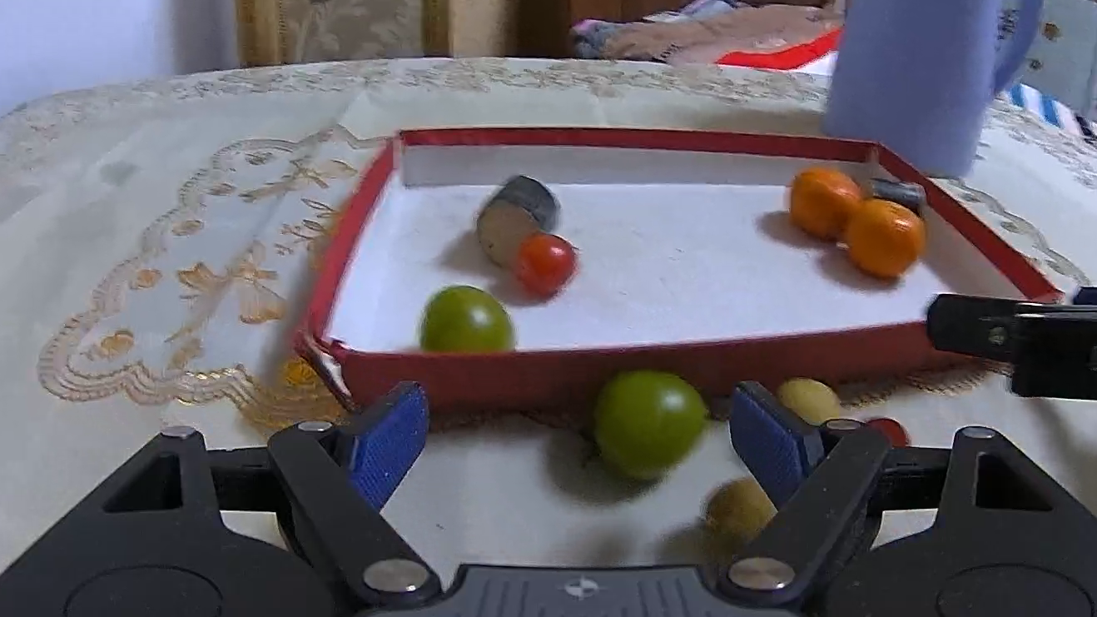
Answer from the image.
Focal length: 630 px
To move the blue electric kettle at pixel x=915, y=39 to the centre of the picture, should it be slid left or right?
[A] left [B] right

[A]

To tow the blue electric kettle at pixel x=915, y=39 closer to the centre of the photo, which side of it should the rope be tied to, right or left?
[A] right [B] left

[B]

